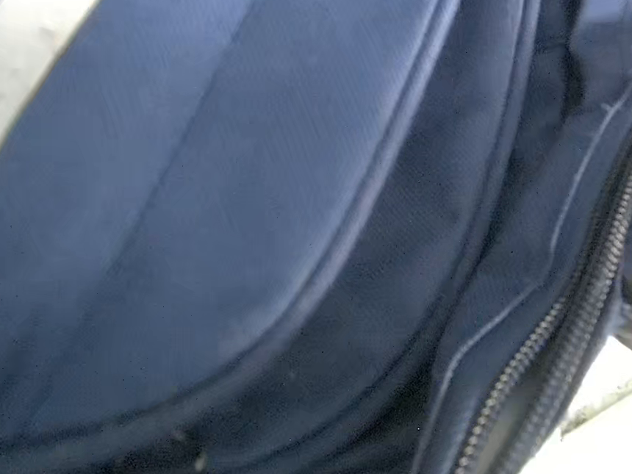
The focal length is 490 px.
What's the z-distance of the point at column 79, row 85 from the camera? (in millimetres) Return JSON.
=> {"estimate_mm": 76}
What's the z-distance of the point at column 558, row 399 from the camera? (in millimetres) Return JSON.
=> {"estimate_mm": 88}
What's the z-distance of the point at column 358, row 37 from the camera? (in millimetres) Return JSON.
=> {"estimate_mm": 87}
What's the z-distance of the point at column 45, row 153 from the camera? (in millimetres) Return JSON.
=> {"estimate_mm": 74}
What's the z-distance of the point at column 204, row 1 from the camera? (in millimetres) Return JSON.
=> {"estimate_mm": 81}
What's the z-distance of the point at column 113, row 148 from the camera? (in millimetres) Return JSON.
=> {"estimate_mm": 76}
